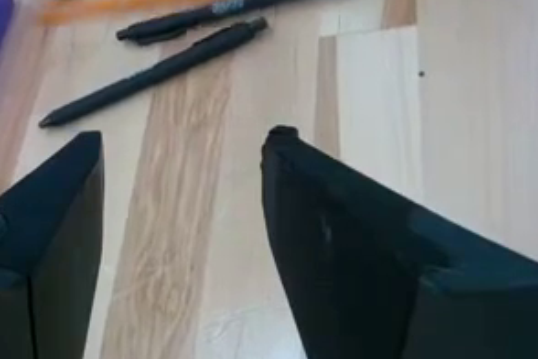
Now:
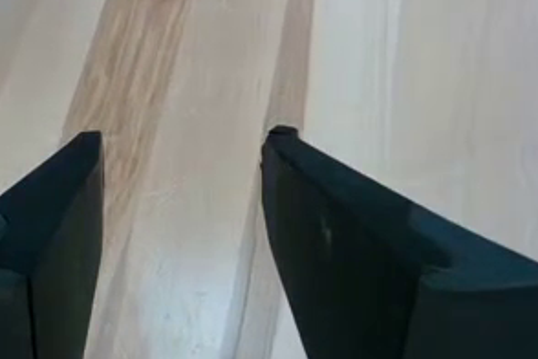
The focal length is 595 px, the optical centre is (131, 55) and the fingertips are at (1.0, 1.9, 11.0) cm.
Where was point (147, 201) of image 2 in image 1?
[205, 332]
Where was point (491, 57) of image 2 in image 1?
[513, 174]
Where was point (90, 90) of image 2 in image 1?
[140, 220]
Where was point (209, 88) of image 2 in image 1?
[251, 212]
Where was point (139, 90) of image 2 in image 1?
[187, 217]
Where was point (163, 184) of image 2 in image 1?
[219, 313]
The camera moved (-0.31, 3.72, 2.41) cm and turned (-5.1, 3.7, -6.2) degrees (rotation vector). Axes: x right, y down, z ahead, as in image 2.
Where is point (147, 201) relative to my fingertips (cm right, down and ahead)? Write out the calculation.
Same point in image 1: (205, 332)
Lens distortion: small
With the camera's turn undone = (205, 332) rotated by (5.1, -3.7, 6.2) degrees = (138, 273)
Parallax in y = 273 − 201 = 72 px
Pixels from centre = 273 − 55 = 218 px
Depth = (focal length × move down − pixels from centre × move ahead) ÷ parallax = (595 × 3.72 − 218 × 2.41) ÷ 72 = (2213.4 − 525.38) ÷ 72 = 1688.02 ÷ 72 = 23.4 cm
Right of the camera = (x − centre x) × depth ÷ focal length = (147 − 131) × 23.4 ÷ 595 = 0.6 cm
Down from the camera = (y − centre y) × depth ÷ focal length = (201 − 55) × 23.4 ÷ 595 = 5.7 cm
From the fingertips = (right, down, depth) − fingertips = (0.6, 5.7, 23.4) − (1.0, 1.9, 11.0) = (-0.4, 3.8, 12.4) cm
Is that point where the fingertips would close? no
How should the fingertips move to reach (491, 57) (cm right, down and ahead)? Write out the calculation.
Same point in image 1: (513, 174)
Lens distortion: small
With the camera's turn undone = (513, 174) rotated by (5.1, -3.7, 6.2) degrees = (444, 153)
Parallax in y = 153 − 57 = 96 px
Pixels from centre = 153 − 55 = 98 px
Depth = (focal length × move down − pixels from centre × move ahead) ÷ parallax = (595 × 3.72 − 98 × 2.41) ÷ 96 = (2213.4 − 236.18) ÷ 96 = 1977.22 ÷ 96 = 20.6 cm
Right of the camera = (x − centre x) × depth ÷ focal length = (491 − 131) × 20.6 ÷ 595 = 12.5 cm
Down from the camera = (y − centre y) × depth ÷ focal length = (57 − 55) × 20.6 ÷ 595 = 0.1 cm
From the fingertips = (right, down, depth) − fingertips = (12.5, 0.1, 20.6) − (1.0, 1.9, 11.0) = (11.5, -1.8, 9.6) cm
Is that point where the fingertips would close? no
